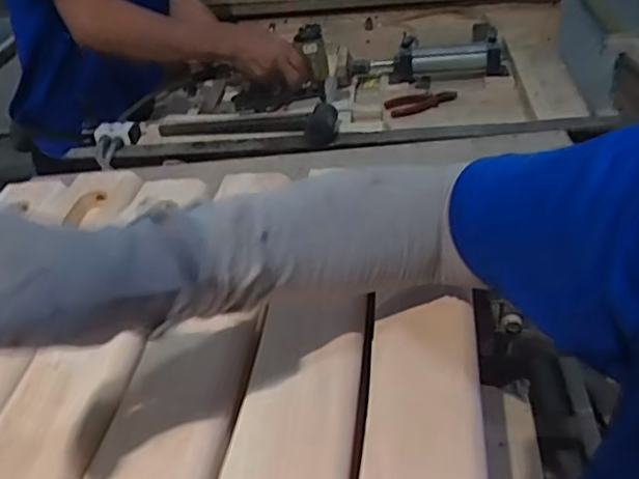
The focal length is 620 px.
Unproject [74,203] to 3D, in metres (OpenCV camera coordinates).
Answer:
(-0.234, -0.034, 0.587)

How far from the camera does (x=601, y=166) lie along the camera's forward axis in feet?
0.963

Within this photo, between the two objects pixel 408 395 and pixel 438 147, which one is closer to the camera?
pixel 408 395

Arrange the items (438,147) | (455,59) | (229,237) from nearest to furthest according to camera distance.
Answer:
(229,237), (438,147), (455,59)

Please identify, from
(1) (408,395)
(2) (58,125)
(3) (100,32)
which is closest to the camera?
(1) (408,395)

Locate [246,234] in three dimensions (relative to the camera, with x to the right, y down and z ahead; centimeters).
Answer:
(-3.5, -0.2, 29.3)

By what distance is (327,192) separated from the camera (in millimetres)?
325

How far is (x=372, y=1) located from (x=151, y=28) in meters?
0.603

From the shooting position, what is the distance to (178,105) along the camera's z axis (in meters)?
1.459

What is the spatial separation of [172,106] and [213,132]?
16.51 inches

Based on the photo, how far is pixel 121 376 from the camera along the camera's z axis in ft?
1.262

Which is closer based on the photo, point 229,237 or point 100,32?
point 229,237

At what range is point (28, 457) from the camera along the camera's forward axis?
35.8 centimetres

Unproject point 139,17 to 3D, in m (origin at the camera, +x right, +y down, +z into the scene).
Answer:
(-0.304, -0.376, 1.043)

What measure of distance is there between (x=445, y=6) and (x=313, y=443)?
1287mm

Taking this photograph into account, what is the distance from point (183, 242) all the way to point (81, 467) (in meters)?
0.168

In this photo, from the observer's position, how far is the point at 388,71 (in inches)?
55.02

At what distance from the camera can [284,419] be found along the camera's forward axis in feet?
1.181

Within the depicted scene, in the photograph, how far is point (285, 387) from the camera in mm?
377

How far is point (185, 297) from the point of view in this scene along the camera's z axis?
259mm

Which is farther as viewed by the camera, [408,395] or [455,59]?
[455,59]

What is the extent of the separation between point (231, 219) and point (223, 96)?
1.214 m

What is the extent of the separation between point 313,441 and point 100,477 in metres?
0.119
